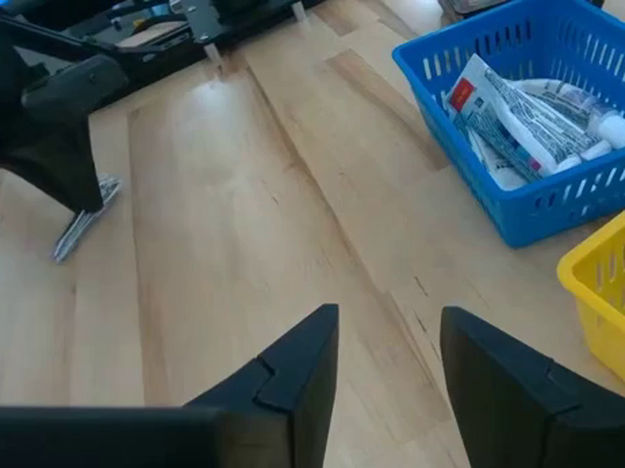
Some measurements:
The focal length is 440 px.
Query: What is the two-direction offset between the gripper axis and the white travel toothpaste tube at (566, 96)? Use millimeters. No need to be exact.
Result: right 110, up 48
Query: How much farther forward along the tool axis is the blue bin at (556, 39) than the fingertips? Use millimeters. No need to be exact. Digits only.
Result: 201
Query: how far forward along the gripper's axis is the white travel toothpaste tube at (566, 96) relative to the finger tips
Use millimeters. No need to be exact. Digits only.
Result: 172
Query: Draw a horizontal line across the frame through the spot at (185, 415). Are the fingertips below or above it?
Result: above
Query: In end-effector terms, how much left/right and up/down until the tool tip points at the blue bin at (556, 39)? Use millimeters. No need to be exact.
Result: right 112, up 80
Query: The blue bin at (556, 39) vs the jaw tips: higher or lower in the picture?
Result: higher
